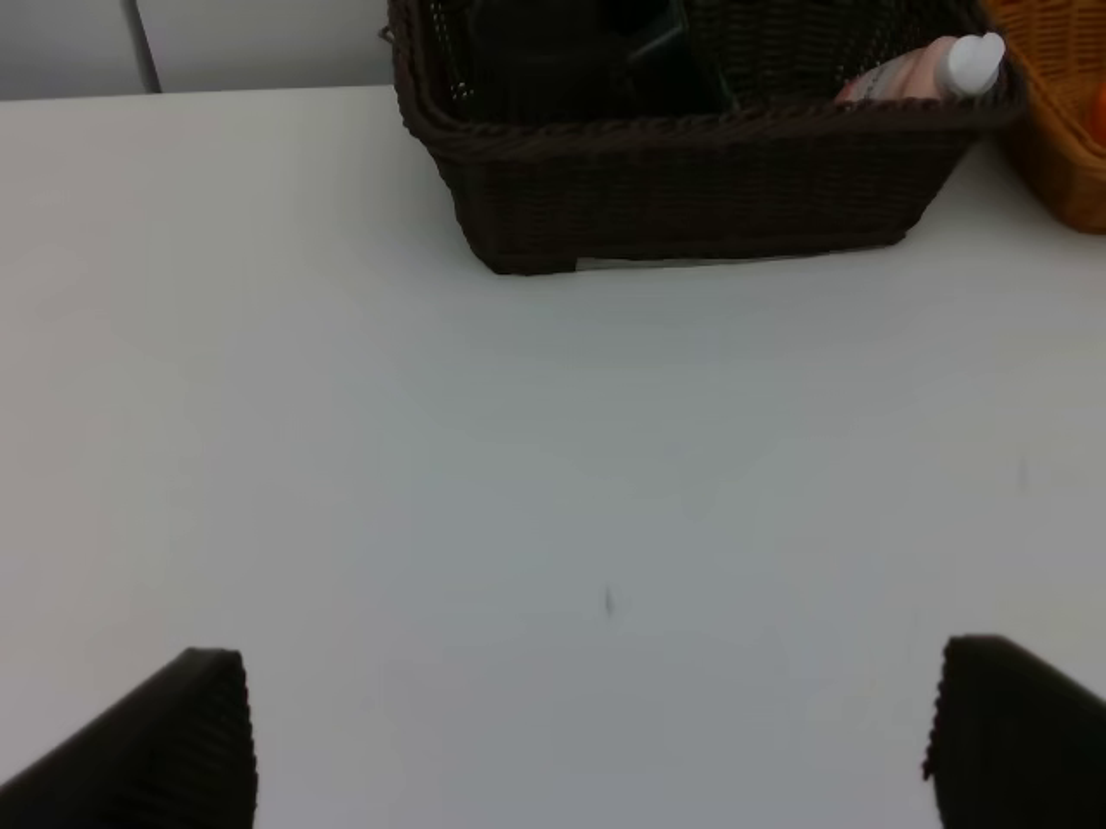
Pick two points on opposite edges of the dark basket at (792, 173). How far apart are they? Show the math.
Physical size ≈ 25.5 cm
Edge pixels: (417, 137), (975, 137)
Size in pixels = 975 - 417 = 558 px
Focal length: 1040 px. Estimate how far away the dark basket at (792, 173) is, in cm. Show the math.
Distance = focal length × physical size / size in pixels = 1040 × 25.5 / 558 = 47.5 cm
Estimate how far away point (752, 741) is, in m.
0.384
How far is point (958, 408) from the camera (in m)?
0.493
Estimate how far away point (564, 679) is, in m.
0.397
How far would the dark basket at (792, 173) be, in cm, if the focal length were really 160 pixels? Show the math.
Distance = focal length × physical size / size in pixels = 160 × 25.5 / 558 = 7.3 cm
